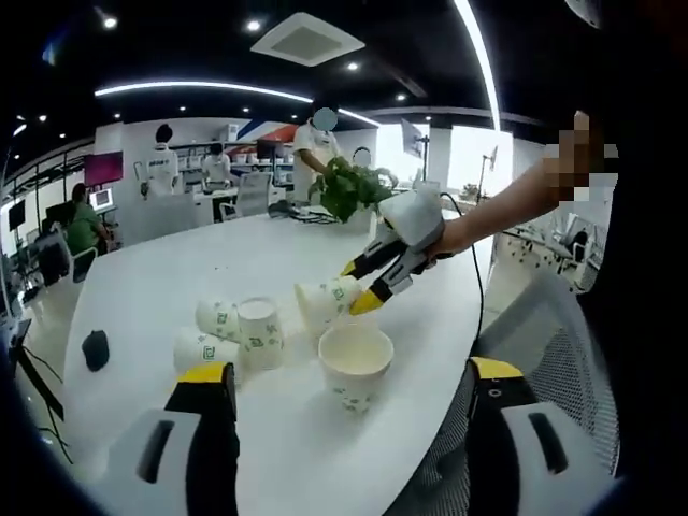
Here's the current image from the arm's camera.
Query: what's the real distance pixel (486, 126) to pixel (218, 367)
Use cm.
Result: Just about 616.1 centimetres.
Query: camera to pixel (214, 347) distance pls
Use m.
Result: Roughly 0.229 metres from the viewpoint.
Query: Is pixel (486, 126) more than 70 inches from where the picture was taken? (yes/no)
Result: Yes.
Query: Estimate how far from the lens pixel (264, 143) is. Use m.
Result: Around 3.596 metres.
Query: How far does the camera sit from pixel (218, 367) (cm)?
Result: The depth is 8.9 centimetres.
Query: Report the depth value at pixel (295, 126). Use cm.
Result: The camera is 551.6 centimetres from pixel (295, 126).
